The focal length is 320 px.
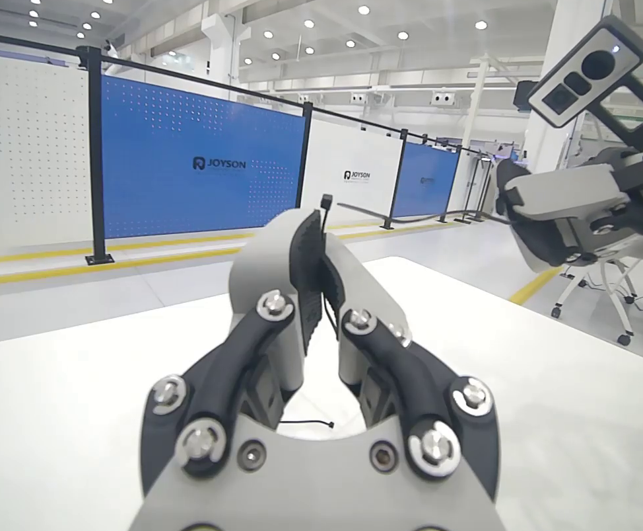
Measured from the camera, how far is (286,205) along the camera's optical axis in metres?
2.632

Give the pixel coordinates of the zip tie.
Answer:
(325, 204)

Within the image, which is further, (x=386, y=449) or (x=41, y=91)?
(x=41, y=91)

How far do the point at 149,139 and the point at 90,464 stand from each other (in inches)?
79.14

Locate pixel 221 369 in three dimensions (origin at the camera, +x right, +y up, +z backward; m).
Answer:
(-0.024, -0.025, -0.079)

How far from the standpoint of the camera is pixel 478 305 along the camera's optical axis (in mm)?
623

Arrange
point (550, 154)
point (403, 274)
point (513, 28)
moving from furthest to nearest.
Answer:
point (513, 28), point (550, 154), point (403, 274)

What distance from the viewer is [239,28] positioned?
19.240 feet

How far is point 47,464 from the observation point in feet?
0.789

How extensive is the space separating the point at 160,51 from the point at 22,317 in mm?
7021

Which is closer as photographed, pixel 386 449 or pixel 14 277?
pixel 386 449

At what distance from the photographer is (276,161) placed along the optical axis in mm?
2399

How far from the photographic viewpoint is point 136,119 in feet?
5.672

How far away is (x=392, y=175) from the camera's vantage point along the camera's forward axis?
3334 millimetres

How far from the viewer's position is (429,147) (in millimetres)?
3550

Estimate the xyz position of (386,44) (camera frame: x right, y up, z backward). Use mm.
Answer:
(1250, 4223, -5619)

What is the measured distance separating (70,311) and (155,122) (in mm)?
1148

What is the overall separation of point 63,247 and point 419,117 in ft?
19.091
